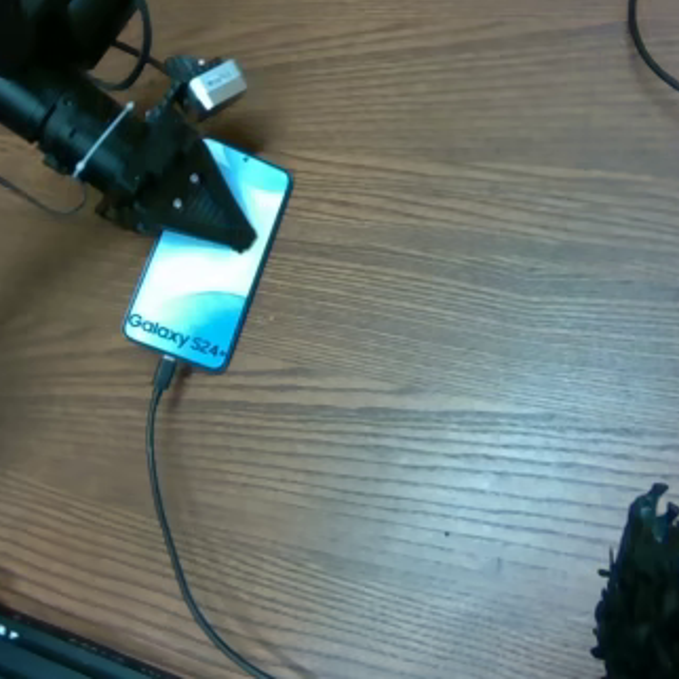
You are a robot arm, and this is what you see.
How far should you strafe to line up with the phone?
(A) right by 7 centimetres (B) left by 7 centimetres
(B) left by 7 centimetres
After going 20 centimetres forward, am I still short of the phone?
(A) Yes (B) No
(A) Yes
